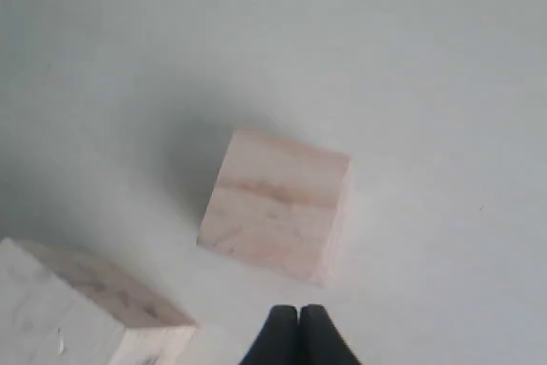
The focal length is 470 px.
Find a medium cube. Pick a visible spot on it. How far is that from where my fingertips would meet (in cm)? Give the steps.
Where the fingertips would meet: at (293, 333), depth ≈ 12.0 cm
Medium cube: at (275, 205), depth ≈ 21.3 cm
Ahead = object depth − fingertip depth = 21.3 − 12.0 = 9.3 cm
Right of the fingertips ≈ -0.9 cm
Down from the fingertips ≈ -3.4 cm
Straight-line distance = √(ahead² + right² + down²) = √(9.3² + (-0.9)² + (-3.4)²) = 9.9 cm
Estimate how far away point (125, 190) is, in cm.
29.6
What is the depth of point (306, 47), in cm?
29.1
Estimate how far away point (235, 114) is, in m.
0.291
